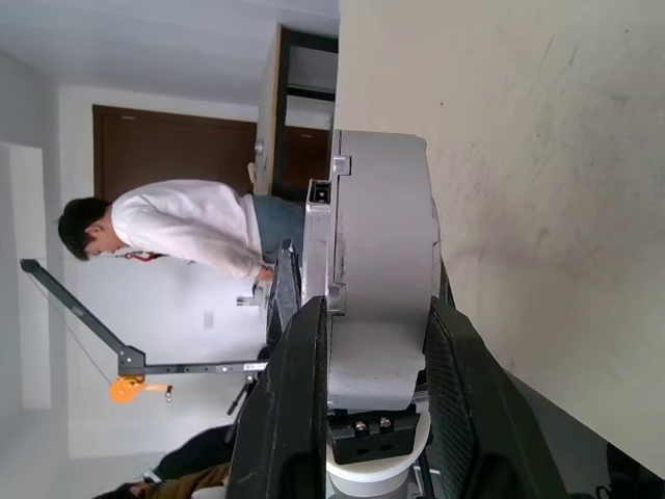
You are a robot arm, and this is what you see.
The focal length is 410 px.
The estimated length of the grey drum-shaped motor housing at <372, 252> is 7.1 cm.
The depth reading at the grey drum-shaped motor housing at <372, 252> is 9.0 cm.
